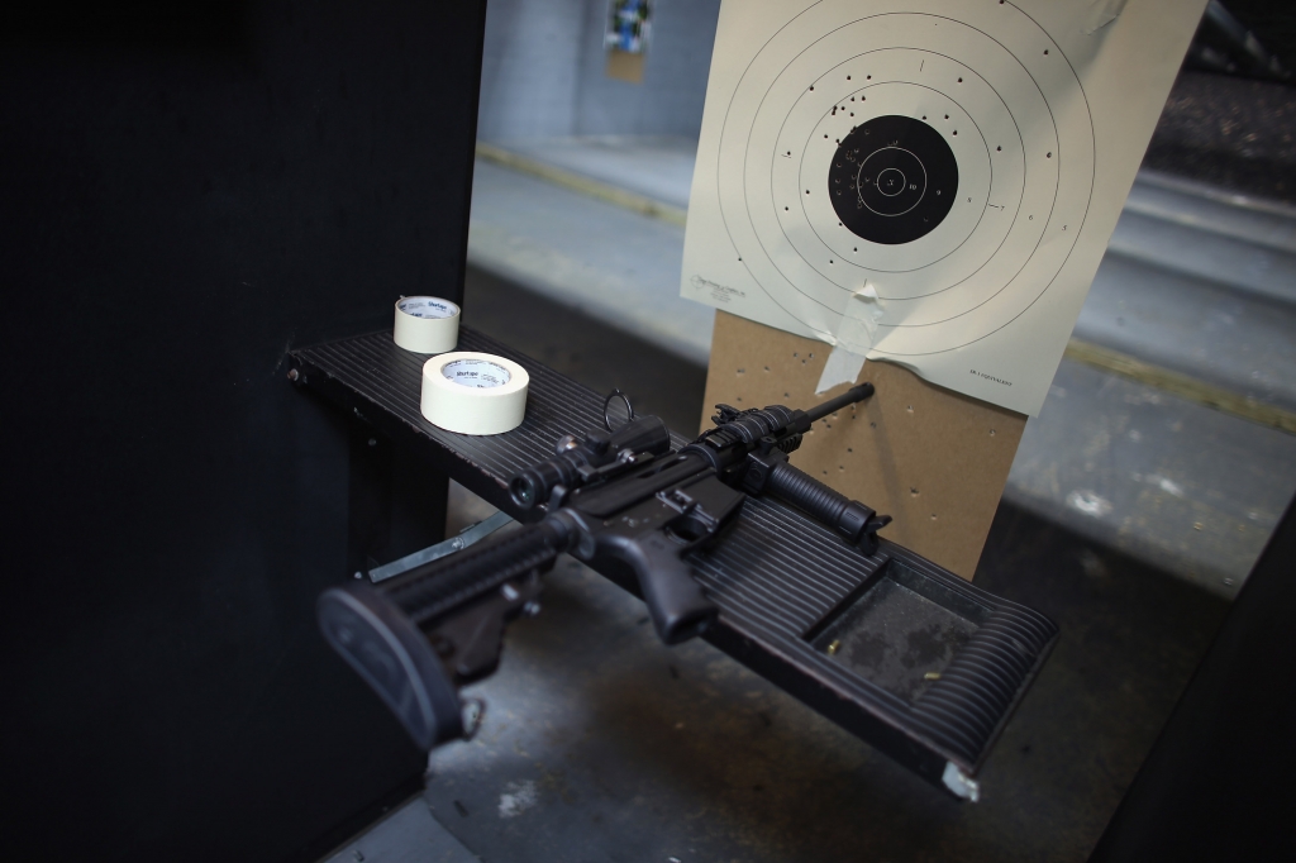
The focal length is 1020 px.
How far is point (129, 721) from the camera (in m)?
1.267
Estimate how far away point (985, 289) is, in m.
1.215
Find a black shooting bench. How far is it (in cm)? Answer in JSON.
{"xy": [741, 572], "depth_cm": 97.6}
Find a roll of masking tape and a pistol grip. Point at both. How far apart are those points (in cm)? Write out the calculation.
Roll of masking tape: pixel (473, 392), depth ≈ 109.3 cm
Pistol grip: pixel (666, 586), depth ≈ 86.1 cm
Offset in the image plane ≈ 26.5 cm
Depth offset = 109.3 − 86.1 = 23.2 cm
Total distance = √(offset in the image plane² + depth offset²) = √(26.5² + 23.2²) = 35.2 cm
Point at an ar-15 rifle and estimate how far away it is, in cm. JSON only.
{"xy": [582, 524], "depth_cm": 89.9}
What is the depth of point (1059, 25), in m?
1.090
